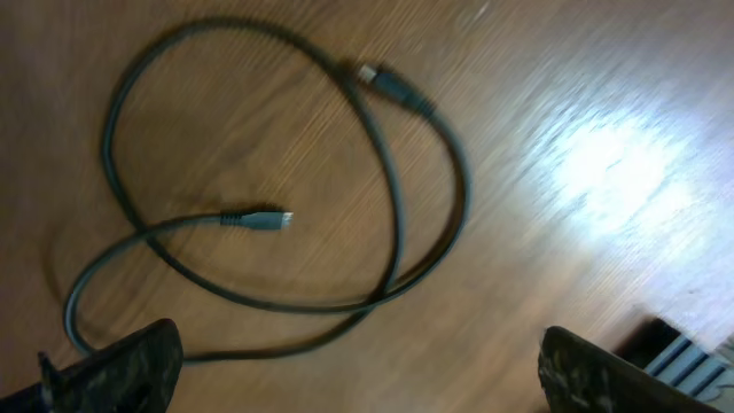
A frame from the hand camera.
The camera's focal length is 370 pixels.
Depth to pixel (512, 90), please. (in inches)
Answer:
9.4 in
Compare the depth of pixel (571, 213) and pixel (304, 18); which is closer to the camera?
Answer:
Pixel (304, 18)
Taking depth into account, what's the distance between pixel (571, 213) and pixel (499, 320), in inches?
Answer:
3.7 in
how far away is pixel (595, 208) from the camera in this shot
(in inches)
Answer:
10.3 in
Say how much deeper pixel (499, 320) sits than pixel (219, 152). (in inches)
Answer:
1.6 in
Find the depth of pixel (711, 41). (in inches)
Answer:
9.3 in
